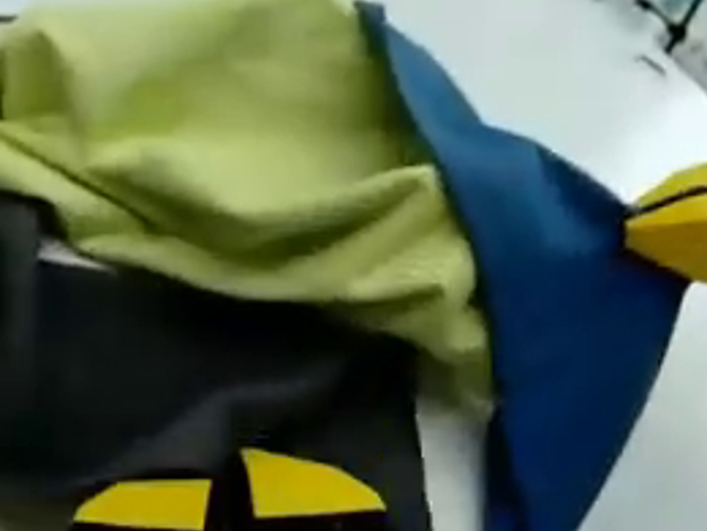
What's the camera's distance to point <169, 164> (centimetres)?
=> 15.5 centimetres
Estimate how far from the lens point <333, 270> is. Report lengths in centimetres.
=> 16.3 centimetres
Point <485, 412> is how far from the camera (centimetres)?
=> 20.9 centimetres
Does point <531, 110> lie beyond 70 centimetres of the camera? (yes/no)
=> no
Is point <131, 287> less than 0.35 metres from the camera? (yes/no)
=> yes
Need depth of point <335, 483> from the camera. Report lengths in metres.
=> 0.100 metres
